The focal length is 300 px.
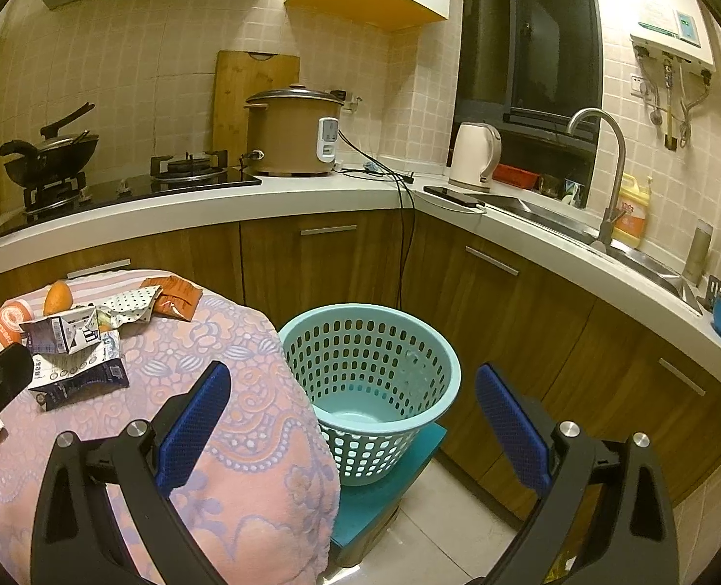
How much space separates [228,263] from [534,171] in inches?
45.23

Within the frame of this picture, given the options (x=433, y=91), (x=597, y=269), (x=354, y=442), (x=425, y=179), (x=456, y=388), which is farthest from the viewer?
(x=433, y=91)

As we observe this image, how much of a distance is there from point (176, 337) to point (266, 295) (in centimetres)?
34.5

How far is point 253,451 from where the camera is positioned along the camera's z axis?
21.7 cm

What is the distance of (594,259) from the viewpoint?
43.3cm

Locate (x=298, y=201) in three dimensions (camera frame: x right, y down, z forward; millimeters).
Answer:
(-124, -182, 575)

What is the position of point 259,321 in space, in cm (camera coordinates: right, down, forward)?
(-13.4, 3.9, 38.3)

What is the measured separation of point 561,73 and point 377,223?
1.05m

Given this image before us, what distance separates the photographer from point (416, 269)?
0.81 meters

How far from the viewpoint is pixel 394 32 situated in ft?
3.19

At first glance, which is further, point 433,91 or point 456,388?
point 433,91

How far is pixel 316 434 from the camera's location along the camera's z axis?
273mm

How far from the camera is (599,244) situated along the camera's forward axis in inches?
25.54

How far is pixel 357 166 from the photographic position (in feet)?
3.57

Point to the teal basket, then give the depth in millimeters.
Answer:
(371, 382), 586 millimeters

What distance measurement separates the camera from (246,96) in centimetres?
82.8

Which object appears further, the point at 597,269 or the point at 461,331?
the point at 461,331

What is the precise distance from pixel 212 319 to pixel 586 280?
1.988ft
